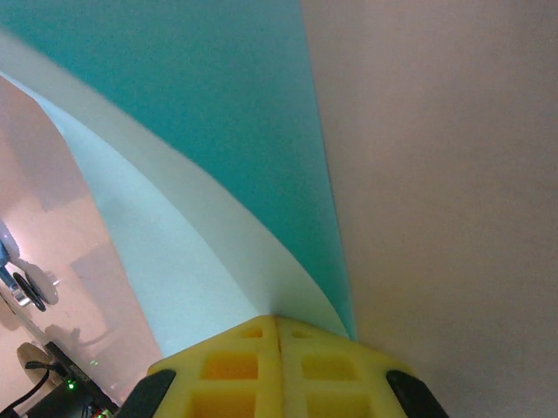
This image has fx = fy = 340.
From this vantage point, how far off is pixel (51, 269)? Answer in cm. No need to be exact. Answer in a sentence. Looking through the camera, pixel (51, 269) is about 25 cm away.
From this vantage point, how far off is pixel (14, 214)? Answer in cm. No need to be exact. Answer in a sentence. Looking through the camera, pixel (14, 214) is about 23 cm away.
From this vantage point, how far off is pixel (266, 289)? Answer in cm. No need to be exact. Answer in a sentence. Looking through the camera, pixel (266, 289) is about 9 cm away.
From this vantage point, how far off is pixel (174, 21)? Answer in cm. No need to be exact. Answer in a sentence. Looking through the camera, pixel (174, 21) is about 6 cm away.
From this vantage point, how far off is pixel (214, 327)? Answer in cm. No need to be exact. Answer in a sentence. Looking through the camera, pixel (214, 327) is about 12 cm away.
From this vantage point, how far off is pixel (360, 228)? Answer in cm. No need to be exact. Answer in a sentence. Looking through the camera, pixel (360, 228) is about 6 cm away.
